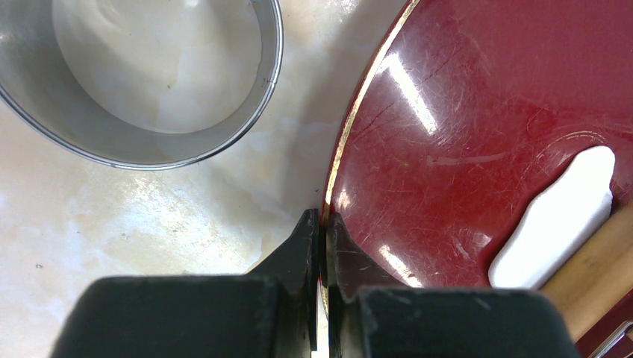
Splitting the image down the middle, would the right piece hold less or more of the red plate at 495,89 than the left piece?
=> More
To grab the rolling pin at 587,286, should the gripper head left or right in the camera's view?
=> Right
